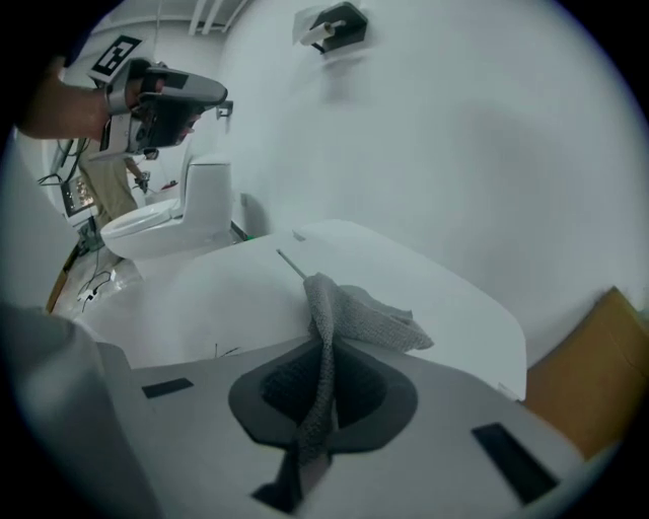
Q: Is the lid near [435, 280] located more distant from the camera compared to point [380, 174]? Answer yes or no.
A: no
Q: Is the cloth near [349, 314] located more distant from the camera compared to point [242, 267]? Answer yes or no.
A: no
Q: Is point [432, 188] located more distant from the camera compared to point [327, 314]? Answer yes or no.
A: yes
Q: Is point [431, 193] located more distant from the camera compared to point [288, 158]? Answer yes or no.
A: no
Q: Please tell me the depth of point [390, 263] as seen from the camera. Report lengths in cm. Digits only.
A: 22.4
